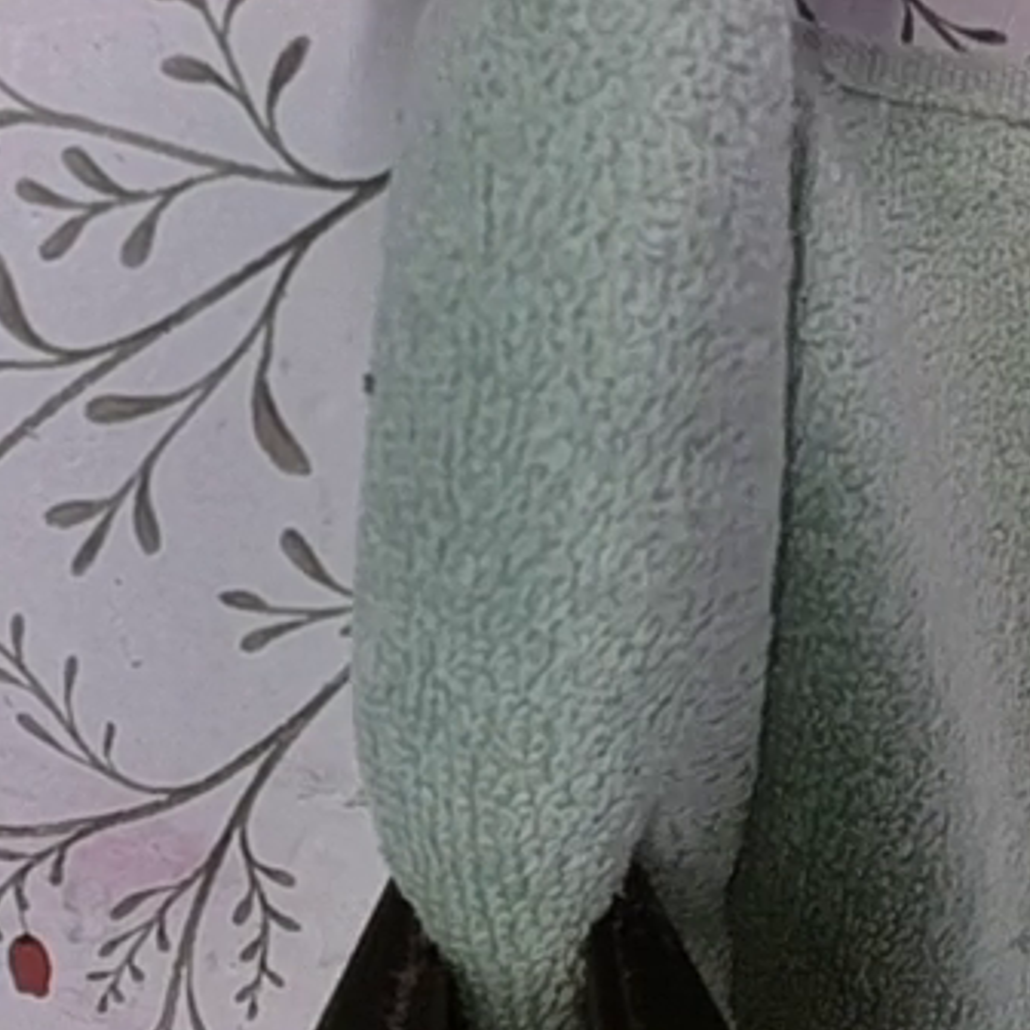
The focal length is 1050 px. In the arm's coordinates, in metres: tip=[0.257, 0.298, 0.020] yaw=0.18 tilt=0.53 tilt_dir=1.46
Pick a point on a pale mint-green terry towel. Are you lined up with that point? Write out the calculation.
Pale mint-green terry towel: at (911, 492)
Going straight down, the gripper lands at: (495, 852)
Error right in the image ≈ 0.043 m
Error up in the image ≈ 0.040 m
Image right, in the arm's axes = (cos(yaw), sin(yaw)) = (cos(0.18), sin(0.18)) = (0.984, 0.179)
Image up, in the arm's axes = (-sin(yaw), cos(yaw)) = (-0.179, 0.984)
Move = error right × image right + error up × image up = 0.043 × (0.984, 0.179) + 0.040 × (-0.179, 0.984) = (0.035, 0.047) m
Goal = tip + move = (0.257, 0.298) + (0.035, 0.047) = (0.292, 0.345) m
Distance to move = √(0.035² + 0.047²) = 0.059 m
Lined up (within 0.02 m)? 0.059 ≥ 0.02, so no
